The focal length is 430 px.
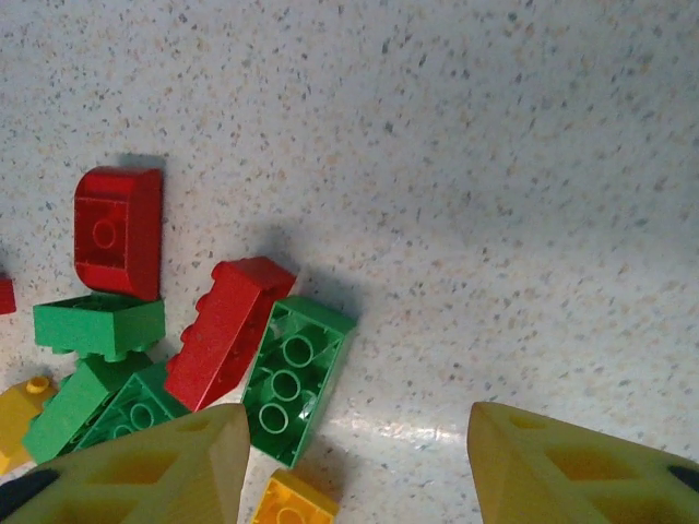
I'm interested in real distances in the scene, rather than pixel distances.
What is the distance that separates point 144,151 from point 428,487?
20.4cm

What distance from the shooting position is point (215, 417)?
0.08 m

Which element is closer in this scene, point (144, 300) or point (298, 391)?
point (298, 391)

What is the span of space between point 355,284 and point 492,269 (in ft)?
0.18

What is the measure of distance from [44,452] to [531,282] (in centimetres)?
23.6

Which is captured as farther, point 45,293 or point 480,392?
point 45,293

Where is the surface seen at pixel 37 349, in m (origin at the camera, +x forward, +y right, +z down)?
(0.242, -0.179, 0.048)

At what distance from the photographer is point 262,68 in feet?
0.61

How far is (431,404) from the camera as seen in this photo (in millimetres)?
178

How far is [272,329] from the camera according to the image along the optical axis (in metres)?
0.17

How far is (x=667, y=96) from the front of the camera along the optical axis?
0.472 ft

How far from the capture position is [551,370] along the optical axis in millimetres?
163

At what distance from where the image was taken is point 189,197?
0.665 ft

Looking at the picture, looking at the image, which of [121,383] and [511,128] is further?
[121,383]

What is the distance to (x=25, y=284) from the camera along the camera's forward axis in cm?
24.0

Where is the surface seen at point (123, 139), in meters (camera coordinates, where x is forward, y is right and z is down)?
(0.211, -0.113, -0.063)

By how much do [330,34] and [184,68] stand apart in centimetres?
7.2

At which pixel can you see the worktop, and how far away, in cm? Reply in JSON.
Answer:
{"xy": [493, 164], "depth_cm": 16.2}
